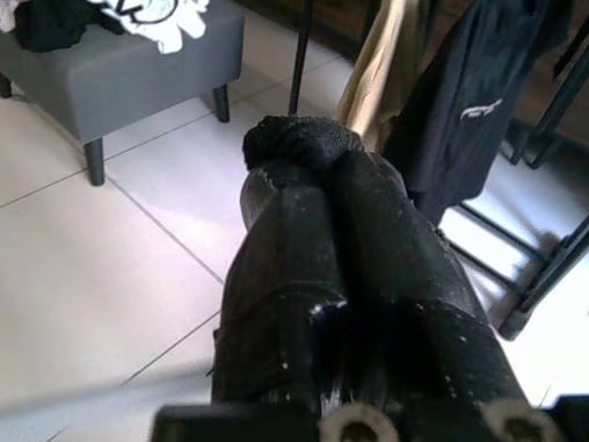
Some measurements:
Going by depth from the camera, is the surface at column 161, row 205 the nearer one relative to the surface at column 493, row 75? (Y/N) N
Find the distance between the surface at column 113, row 372 and the camera. 796 mm
Check whether the surface at column 217, row 43 lies at a greater depth than the surface at column 177, row 341. (Y/N) Y
